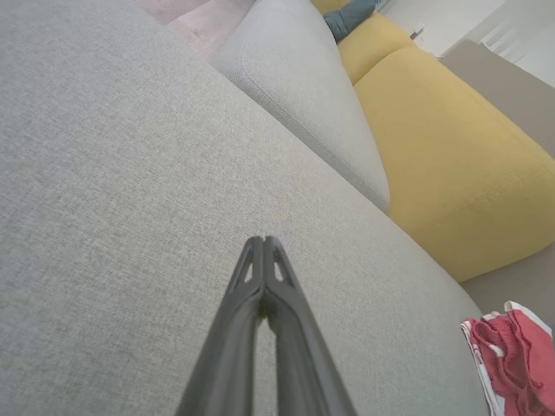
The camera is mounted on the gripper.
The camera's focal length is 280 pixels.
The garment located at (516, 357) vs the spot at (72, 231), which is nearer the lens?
The spot at (72, 231) is nearer the lens.
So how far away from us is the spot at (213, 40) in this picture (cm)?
Around 146.2cm.
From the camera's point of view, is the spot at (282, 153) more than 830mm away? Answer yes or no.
no
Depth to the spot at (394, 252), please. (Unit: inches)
The camera is 16.9in from the spot at (394, 252).
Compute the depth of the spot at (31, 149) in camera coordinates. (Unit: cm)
15.2cm or so.
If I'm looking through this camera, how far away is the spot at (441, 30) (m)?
I'd estimate 1.852m.
